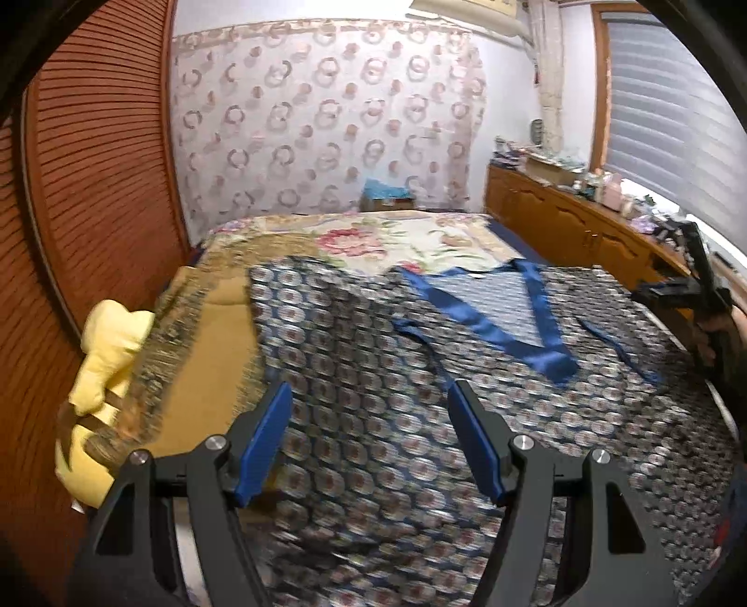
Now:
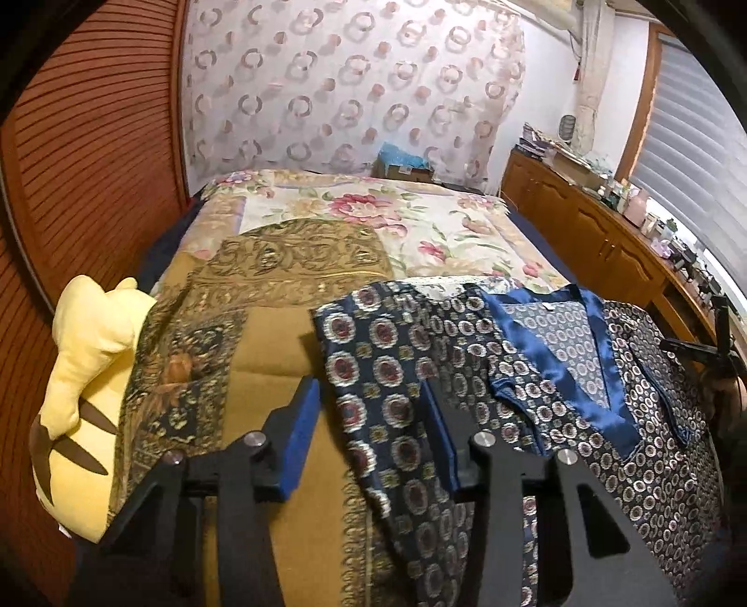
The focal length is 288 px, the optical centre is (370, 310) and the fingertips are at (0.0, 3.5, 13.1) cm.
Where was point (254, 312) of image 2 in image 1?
[223, 281]
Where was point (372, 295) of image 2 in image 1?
[288, 261]
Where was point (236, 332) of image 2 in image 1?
[211, 290]
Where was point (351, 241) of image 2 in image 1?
[292, 243]
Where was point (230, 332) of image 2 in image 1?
[207, 291]
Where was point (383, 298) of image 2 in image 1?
[297, 264]
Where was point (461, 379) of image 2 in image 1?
[363, 317]
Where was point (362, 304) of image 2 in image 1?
[281, 267]
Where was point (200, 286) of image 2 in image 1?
[193, 279]
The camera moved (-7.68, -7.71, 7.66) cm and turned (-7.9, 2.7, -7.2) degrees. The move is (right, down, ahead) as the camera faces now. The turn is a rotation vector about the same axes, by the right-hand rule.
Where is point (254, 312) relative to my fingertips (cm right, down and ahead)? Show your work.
In image 1: (223, 281)
Lens distortion: too large to triangulate
Depth by eye ≈ 15.0 cm
Right of the camera ≈ -6.4 cm
Down from the camera ≈ 0.1 cm
Offset = (right, down, depth) − fingertips = (-6.4, 0.1, 15.0) − (0.0, 3.5, 13.1) = (-6.4, -3.4, 1.9) cm
Would closing now pinch that exact spot? no
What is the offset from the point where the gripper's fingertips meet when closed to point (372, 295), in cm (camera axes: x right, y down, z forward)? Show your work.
In image 1: (288, 261)
Lens distortion: small
Without the rotation = (288, 261) rotated by (7.9, -2.7, 7.2) degrees = (280, 206)
Shift in x = 280 − 372 = -92 px
Pixels from centre = 280 − 370 = -90 px
Depth = (focal length × move right − pixels from centre × move ahead) ÷ shift = (288 × (-7.68) − (-90) × 7.66) ÷ (-92) = (-2211.84 − (-689.4)) ÷ (-92) = -1522.44 ÷ (-92) = 16.5 cm
Right of the camera = (x − centre x) × depth ÷ focal length = (372 − 370) × 16.5 ÷ 288 = 0.1 cm
Down from the camera = (y − centre y) × depth ÷ focal length = (295 − 310) × 16.5 ÷ 288 = -0.9 cm
Offset = (right, down, depth) − fingertips = (0.1, -0.9, 16.5) − (0.0, 3.5, 13.1) = (0.1, -4.4, 3.4) cm
Would closing now pinch that exact spot? no
